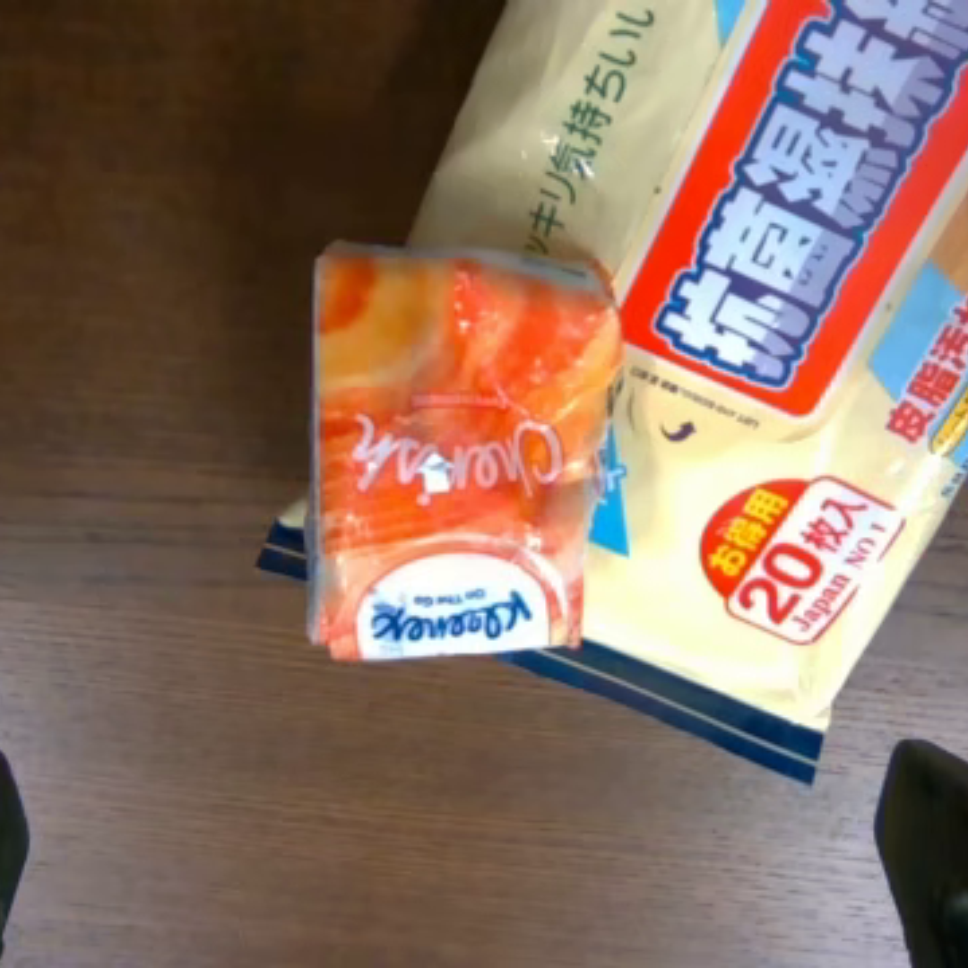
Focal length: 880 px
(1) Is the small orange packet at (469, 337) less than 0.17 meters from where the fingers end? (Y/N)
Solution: Y.
